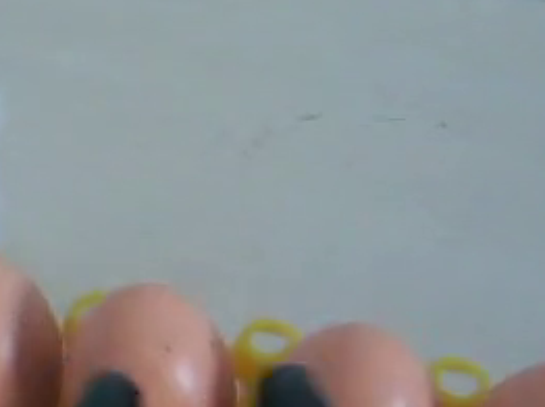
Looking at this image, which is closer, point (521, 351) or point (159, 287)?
point (159, 287)

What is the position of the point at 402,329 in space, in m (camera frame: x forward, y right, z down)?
(0.333, 0.041, 0.040)

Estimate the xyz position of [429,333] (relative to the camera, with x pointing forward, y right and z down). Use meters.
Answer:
(0.332, 0.050, 0.041)

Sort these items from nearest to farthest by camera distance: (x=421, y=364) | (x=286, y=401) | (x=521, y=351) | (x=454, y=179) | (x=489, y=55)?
(x=286, y=401) < (x=421, y=364) < (x=521, y=351) < (x=454, y=179) < (x=489, y=55)

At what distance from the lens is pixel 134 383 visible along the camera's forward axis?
0.359 ft

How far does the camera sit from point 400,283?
0.348m

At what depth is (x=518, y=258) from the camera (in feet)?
1.173

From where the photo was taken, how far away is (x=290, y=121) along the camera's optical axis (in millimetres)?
412

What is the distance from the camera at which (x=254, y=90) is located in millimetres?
427

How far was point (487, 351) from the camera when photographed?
32.7cm

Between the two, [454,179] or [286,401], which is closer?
[286,401]

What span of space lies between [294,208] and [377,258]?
0.037 m

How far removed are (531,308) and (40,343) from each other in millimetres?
165

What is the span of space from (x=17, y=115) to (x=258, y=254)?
12.7 centimetres

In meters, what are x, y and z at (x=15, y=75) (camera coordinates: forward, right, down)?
(0.433, -0.111, -0.055)

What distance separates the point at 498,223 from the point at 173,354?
0.553ft

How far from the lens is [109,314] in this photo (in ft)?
0.802

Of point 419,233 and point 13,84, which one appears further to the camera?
point 13,84

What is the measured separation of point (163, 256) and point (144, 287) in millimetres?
108

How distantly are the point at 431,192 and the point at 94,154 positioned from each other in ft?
0.424

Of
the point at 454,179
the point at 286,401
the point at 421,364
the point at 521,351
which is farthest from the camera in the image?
the point at 454,179

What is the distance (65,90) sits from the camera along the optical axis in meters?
0.426

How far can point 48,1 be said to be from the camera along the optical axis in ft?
1.569
